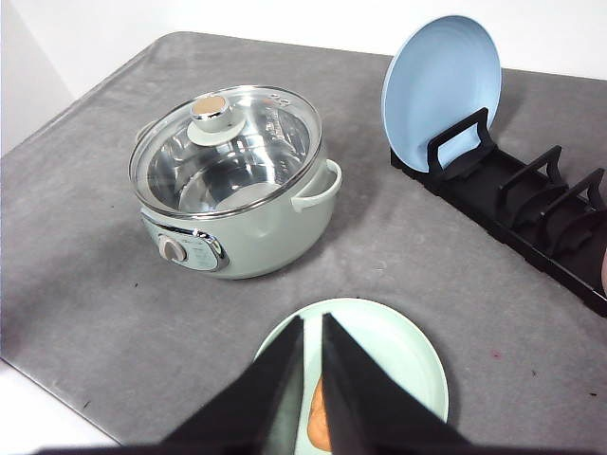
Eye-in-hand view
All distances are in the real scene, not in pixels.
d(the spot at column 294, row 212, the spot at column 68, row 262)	37.1 cm
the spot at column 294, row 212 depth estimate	48.5 cm
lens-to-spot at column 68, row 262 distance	62.9 cm
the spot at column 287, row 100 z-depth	55.9 cm
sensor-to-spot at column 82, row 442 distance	45.8 cm
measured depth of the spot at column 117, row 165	76.0 cm
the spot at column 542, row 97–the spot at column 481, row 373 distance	48.2 cm
